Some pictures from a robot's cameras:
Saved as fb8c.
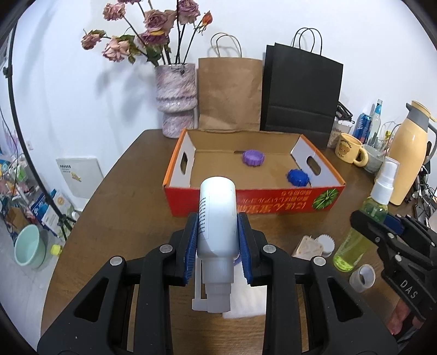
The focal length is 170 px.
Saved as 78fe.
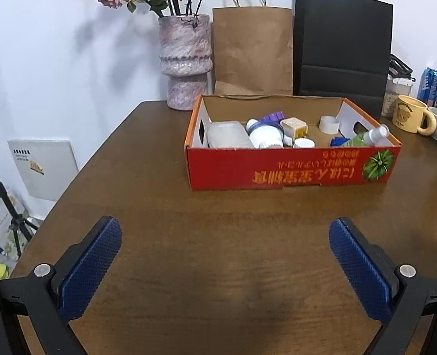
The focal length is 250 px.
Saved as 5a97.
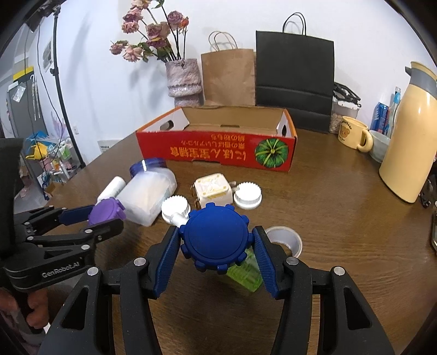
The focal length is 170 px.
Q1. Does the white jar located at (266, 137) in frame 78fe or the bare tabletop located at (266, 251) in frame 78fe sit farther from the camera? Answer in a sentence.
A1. The more distant is the white jar.

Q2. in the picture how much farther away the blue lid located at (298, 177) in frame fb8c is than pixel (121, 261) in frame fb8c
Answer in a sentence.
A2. The blue lid located at (298, 177) in frame fb8c is 29.3 centimeters farther back.

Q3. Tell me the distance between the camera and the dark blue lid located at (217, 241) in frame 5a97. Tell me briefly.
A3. About 10.6 centimeters from the camera.

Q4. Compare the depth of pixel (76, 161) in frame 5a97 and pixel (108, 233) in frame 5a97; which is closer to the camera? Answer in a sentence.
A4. Pixel (108, 233) in frame 5a97 is in front.

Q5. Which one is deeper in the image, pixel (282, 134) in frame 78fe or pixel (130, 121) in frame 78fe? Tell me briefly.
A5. Pixel (130, 121) in frame 78fe, I'd say.

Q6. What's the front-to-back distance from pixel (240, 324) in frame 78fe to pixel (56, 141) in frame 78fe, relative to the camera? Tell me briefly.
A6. By about 59.8 centimeters.

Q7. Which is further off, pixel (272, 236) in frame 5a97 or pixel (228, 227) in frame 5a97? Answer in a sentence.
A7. Pixel (272, 236) in frame 5a97 sits farther back.

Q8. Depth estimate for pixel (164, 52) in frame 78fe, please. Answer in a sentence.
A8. The depth is 50.7 centimeters.

